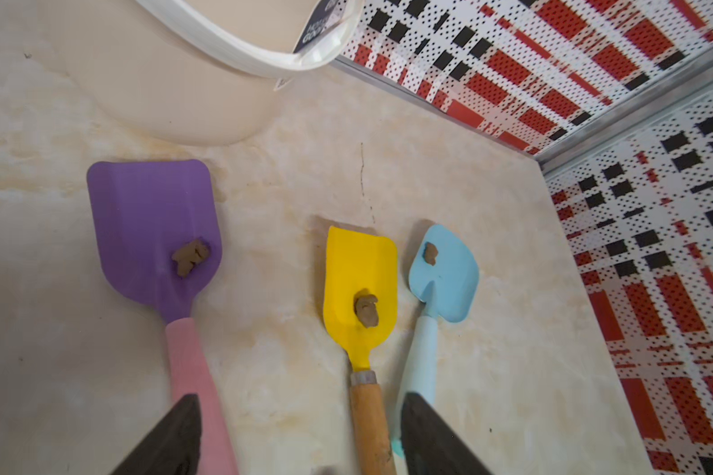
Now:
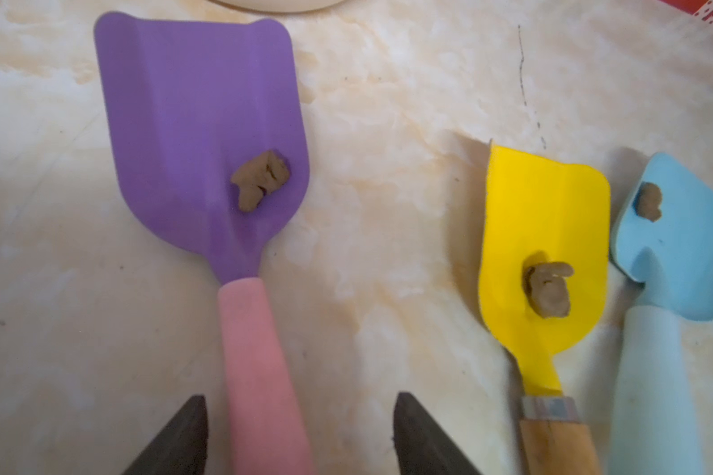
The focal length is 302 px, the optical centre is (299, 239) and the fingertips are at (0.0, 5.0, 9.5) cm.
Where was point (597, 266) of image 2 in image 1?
[393, 295]
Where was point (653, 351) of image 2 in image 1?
[422, 341]
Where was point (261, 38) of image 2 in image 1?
[190, 172]
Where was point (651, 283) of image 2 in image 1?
[429, 303]
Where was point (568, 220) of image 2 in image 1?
[377, 269]
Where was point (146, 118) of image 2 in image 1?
[117, 224]
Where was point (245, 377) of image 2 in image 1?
[183, 375]
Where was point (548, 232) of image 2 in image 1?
[367, 276]
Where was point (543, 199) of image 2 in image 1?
[363, 257]
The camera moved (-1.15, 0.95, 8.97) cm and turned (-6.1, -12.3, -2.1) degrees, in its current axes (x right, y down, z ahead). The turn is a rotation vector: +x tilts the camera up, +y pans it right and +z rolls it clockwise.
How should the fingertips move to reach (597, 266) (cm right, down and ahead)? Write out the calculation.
Same point in image 1: (393, 295)
Lens distortion: small
Without the rotation = (393, 295) rotated by (6.1, 12.3, 2.1) degrees = (467, 271)
Disparity in x = 467 - 597 = -130 px
Pixels from centre = 467 - 299 = 168 px
Depth = (focal length * move right - pixels from centre * move ahead) / disparity = (302 * (-1.15) - 168 * 8.97) / (-130) = (-347.3 - 1506.96) / (-130) = -1854.26 / (-130) = 14.3 cm
Right of the camera = (x - centre x) * depth / focal length = (597 - 299) * 14.3 / 302 = 14.1 cm
Down from the camera = (y - centre y) * depth / focal length = (266 - 239) * 14.3 / 302 = 1.3 cm
Offset = (right, down, depth) - fingertips = (14.1, 1.3, 14.3) - (0.0, 5.0, 9.5) = (14.1, -3.7, 4.8) cm
Would closing now pinch that exact spot? no
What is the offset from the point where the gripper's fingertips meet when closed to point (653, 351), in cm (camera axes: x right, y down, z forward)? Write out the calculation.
Same point in image 1: (422, 341)
Lens distortion: small
Without the rotation = (422, 341) rotated by (6.1, 12.3, 2.1) degrees = (497, 322)
Disparity in x = 497 - 653 = -156 px
Pixels from centre = 497 - 299 = 198 px
Depth = (focal length * move right - pixels from centre * move ahead) / disparity = (302 * (-1.15) - 198 * 8.97) / (-156) = (-347.3 - 1776.06) / (-156) = -2123.36 / (-156) = 13.6 cm
Right of the camera ≈ 16.0 cm
Down from the camera ≈ 4.8 cm
Offset = (right, down, depth) - fingertips = (16.0, 4.8, 13.6) - (0.0, 5.0, 9.5) = (16.0, -0.2, 4.1) cm
Would closing now pinch that exact spot? no
